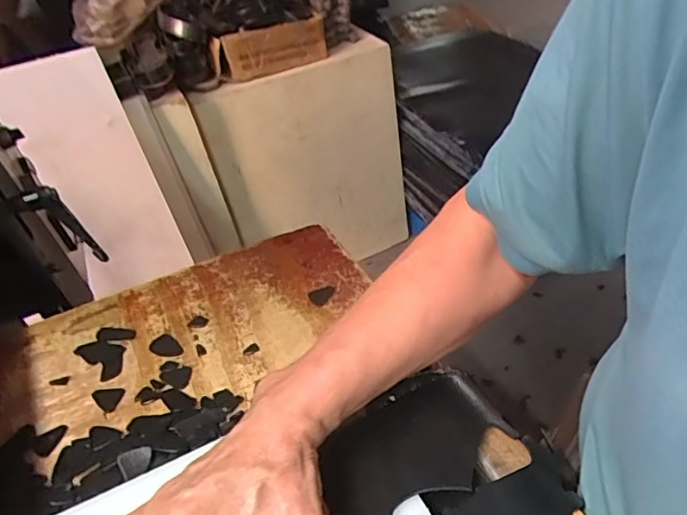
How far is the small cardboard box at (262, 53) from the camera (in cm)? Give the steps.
Edges: (213, 63), (326, 39)
Physical size ≈ 31.0 cm
Apparent size = √((326 − 213)² + (63 − 39)²) = 116 px
Focal length ≈ 540 px
Distance from the camera = focal length × physical size / apparent size = 540 × 31.0 / 116 = 144.3 cm
